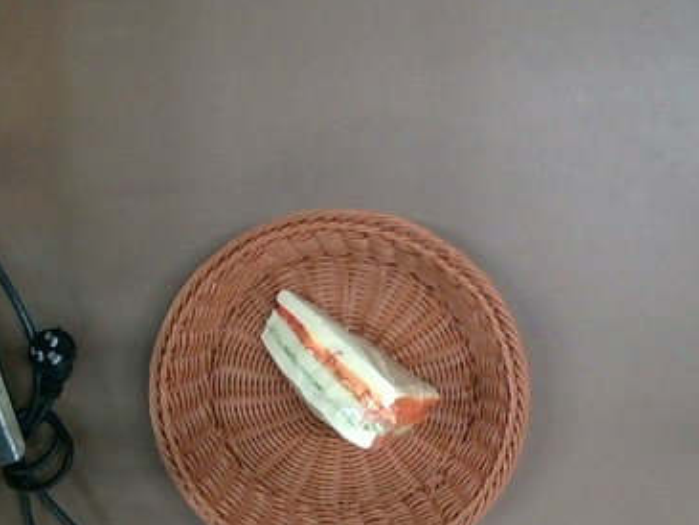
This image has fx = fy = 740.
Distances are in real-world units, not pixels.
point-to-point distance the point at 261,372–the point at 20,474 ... 224 millimeters.
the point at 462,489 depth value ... 586 millimeters.
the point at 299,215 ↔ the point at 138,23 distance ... 205 millimeters.
